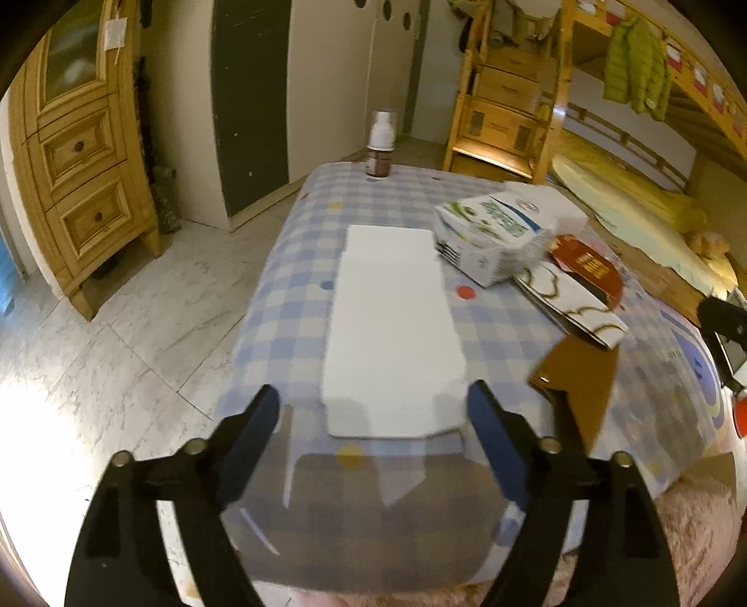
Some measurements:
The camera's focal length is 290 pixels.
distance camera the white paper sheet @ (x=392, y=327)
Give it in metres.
~0.171 metres
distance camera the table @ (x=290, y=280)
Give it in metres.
~0.198 metres
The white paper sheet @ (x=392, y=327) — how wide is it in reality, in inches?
~3.1 inches
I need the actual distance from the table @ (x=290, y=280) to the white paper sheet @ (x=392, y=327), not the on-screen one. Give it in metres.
~0.082 metres
